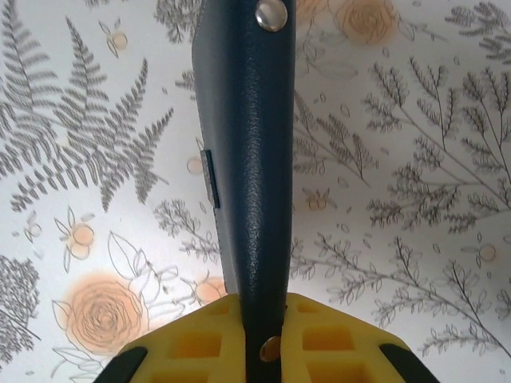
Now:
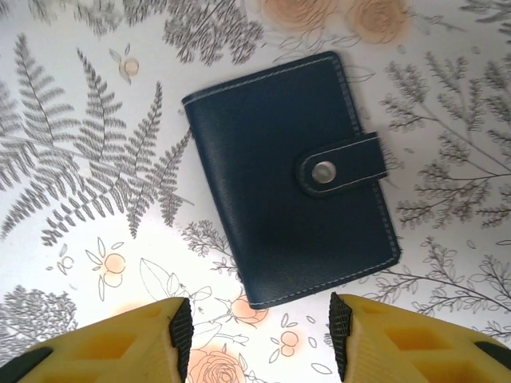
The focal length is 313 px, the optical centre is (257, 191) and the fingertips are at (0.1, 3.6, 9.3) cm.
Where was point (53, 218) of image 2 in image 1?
[25, 183]
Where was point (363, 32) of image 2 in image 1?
[350, 31]
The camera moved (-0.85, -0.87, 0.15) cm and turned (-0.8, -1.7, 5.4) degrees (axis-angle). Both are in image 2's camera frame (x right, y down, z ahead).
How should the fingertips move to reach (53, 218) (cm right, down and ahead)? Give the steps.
In image 1: (25, 183)
Lens distortion: small
Corrected for the turn = (25, 183) rotated by (0.8, 1.7, -5.4) degrees = (39, 200)
Parallax in y = 200 − 218 = -18 px
Pixels from centre = 200 − 191 = 9 px
Depth = (focal length × move down − pixels from centre × move ahead) ÷ parallax = (313 × (-0.87) − 9 × 0.15) ÷ (-18) = (-272.31 − 1.35) ÷ (-18) = -273.66 ÷ (-18) = 15.2 cm
Right of the camera = (x − centre x) × depth ÷ focal length = (53 − 257) × 15.2 ÷ 313 = -9.9 cm
Down from the camera = (y − centre y) × depth ÷ focal length = (218 − 191) × 15.2 ÷ 313 = 1.3 cm
Offset = (right, down, depth) − fingertips = (-9.9, 1.3, 15.2) − (0.1, 3.6, 9.3) = (-10.0, -2.3, 5.9) cm
Between the fingers? no
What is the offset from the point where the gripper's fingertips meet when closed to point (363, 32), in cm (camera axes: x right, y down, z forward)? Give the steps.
In image 1: (350, 31)
Lens distortion: small
Corrected for the turn = (350, 31) rotated by (0.8, 1.7, -5.4) degrees = (345, 15)
Parallax in x = 345 − 363 = -18 px
Pixels from centre = 345 − 257 = 88 px
Depth = (focal length × move right − pixels from centre × move ahead) ÷ parallax = (313 × (-0.85) − 88 × 0.15) ÷ (-18) = (-266.05 − 13.2) ÷ (-18) = -279.25 ÷ (-18) = 15.5 cm
Right of the camera = (x − centre x) × depth ÷ focal length = (363 − 257) × 15.5 ÷ 313 = 5.2 cm
Down from the camera = (y − centre y) × depth ÷ focal length = (32 − 191) × 15.5 ÷ 313 = -7.9 cm
Offset = (right, down, depth) − fingertips = (5.2, -7.9, 15.5) − (0.1, 3.6, 9.3) = (5.1, -11.5, 6.2) cm
Between the fingers? no
